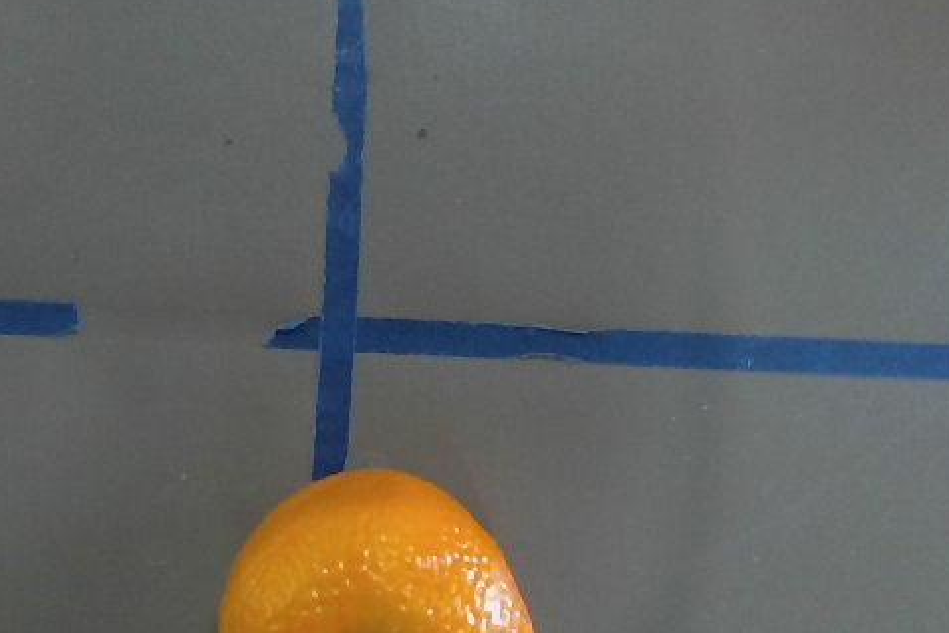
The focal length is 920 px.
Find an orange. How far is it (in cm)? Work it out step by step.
Pixel: (370, 592)
Edge pixels: (227, 586), (515, 586)
Size in the image = 515 - 227 = 288 px
Actual size ≈ 6.6 cm
Depth = focal length * actual size / size in the image = 920 * 6.6 / 288 = 21.1 cm
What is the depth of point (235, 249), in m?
0.258
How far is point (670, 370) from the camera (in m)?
0.255
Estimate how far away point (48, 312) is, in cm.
25.7
